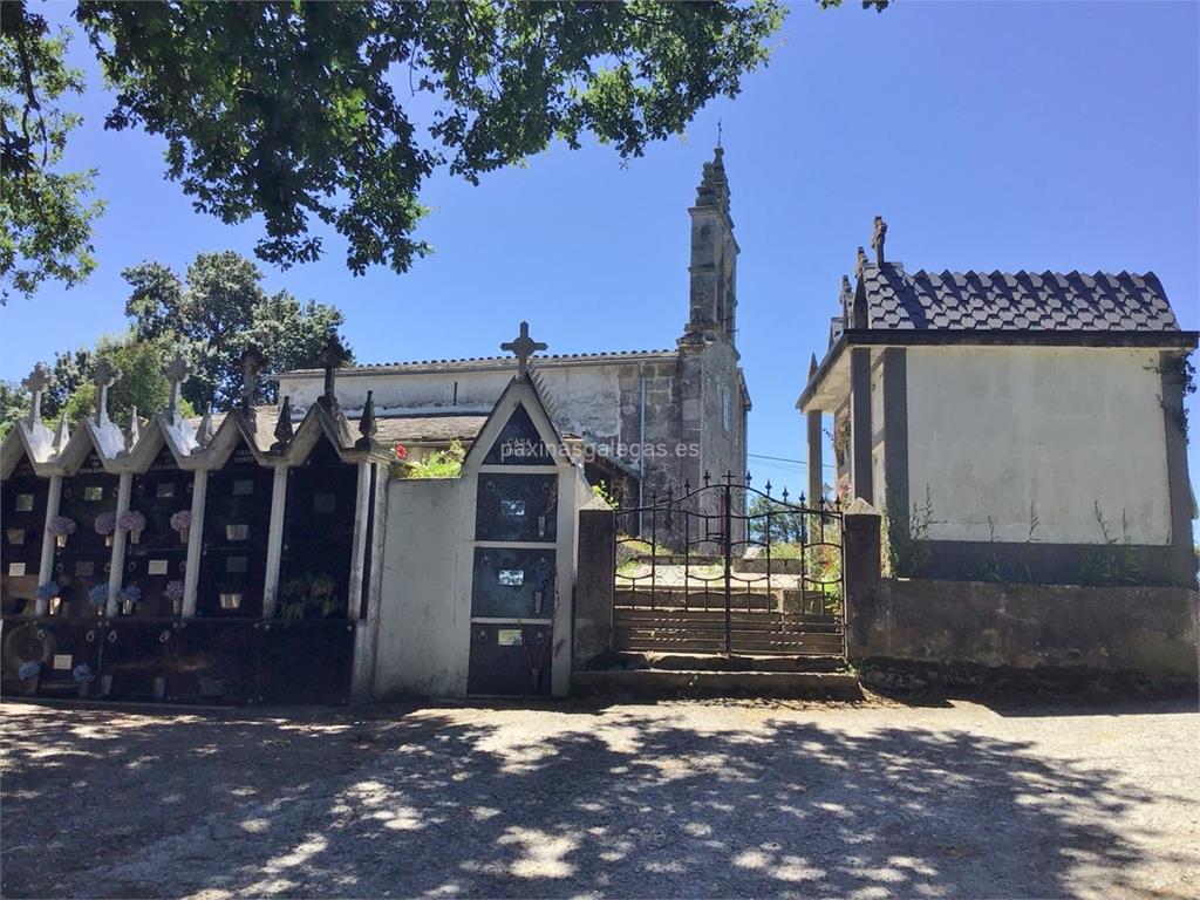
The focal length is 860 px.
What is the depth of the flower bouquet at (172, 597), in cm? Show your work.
Edges: (176, 579), (172, 614)
Actual size ~ 38.5 cm
Size in pixels = sqrt((176 - 172)**2 + (614 - 579)**2) = 35 px
Depth = focal length * actual size / size in pixels = 860 * 38.5 / 35 = 946.0 cm
